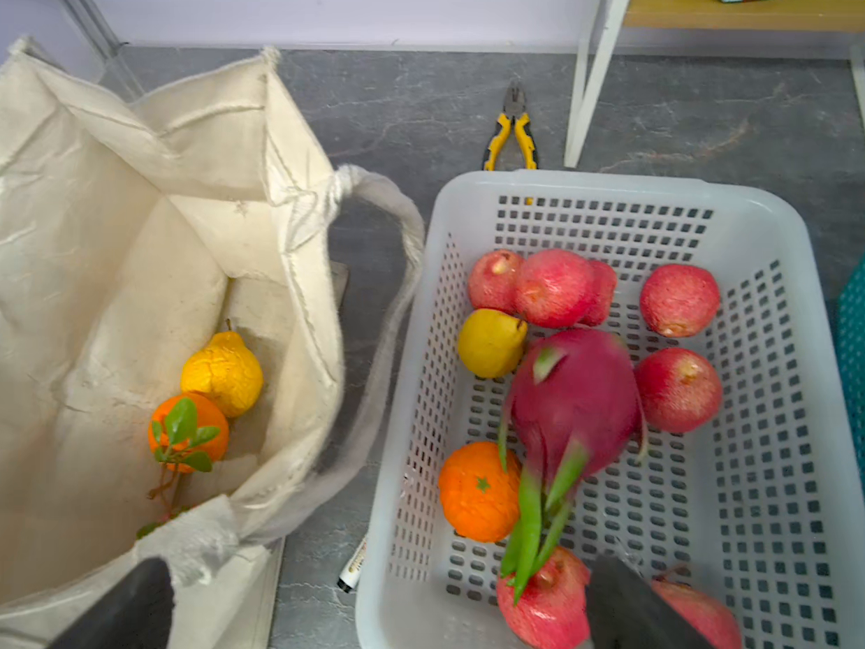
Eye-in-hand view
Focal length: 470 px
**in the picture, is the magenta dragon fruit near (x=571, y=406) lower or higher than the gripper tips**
higher

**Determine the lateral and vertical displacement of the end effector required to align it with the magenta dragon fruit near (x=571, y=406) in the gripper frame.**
right 5.2 in; down 4.1 in

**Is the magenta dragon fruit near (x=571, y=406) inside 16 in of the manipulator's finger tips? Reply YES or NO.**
YES

